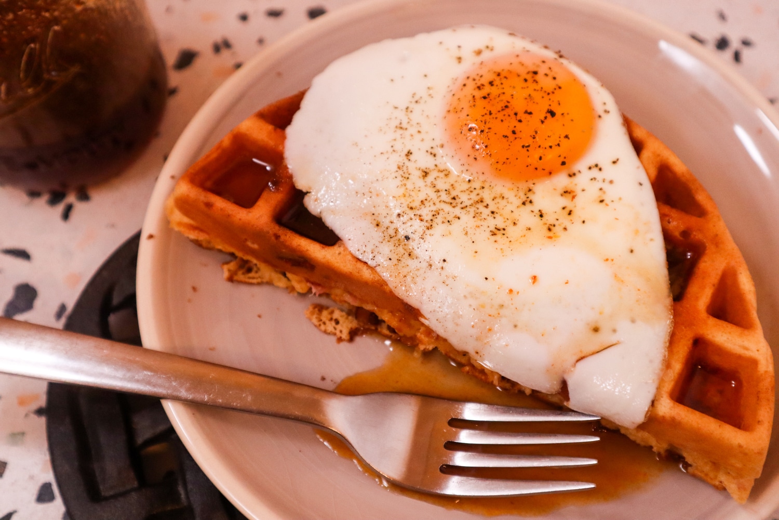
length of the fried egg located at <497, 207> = 5 inches
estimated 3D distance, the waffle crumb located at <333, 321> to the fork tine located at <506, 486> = 3 inches
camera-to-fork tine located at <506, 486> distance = 7 inches
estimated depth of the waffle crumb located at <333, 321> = 8 inches
